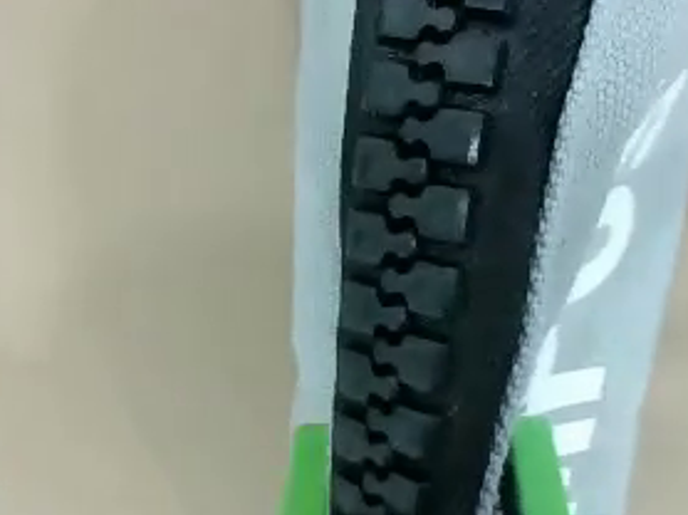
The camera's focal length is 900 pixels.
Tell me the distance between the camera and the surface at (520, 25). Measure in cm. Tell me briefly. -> The camera is 8.5 cm from the surface at (520, 25).
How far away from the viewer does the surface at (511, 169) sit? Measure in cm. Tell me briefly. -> Close to 8.7 cm.
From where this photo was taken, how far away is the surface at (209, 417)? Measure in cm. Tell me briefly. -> Somewhere near 21.1 cm.
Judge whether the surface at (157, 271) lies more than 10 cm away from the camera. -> yes
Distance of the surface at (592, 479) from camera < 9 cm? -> no
